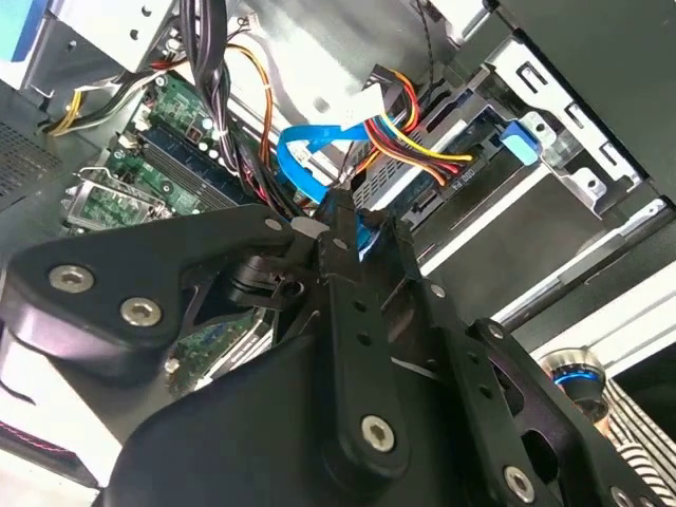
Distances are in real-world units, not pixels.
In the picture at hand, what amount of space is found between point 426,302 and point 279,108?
0.252 metres

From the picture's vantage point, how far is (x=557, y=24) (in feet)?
0.441

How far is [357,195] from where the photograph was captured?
0.796 ft

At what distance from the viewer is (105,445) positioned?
0.061m

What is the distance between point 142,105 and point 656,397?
0.839m

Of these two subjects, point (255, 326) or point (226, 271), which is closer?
point (226, 271)

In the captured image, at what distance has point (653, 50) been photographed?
0.137 m

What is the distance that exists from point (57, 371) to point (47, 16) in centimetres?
15.4

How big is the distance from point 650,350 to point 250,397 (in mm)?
503

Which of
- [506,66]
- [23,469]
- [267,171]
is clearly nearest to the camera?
[506,66]

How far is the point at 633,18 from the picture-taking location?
0.434 ft

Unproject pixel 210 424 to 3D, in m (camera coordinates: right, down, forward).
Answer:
(-0.018, 0.025, 0.060)

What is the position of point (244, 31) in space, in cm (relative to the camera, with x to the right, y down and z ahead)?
(-6.4, -15.5, 29.3)

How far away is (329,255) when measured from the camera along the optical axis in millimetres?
111

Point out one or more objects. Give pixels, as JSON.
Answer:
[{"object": "blue disk wire", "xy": [285, 158]}]

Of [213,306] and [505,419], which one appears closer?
[505,419]

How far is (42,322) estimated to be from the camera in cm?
6.1

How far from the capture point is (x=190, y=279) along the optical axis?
3.30 inches
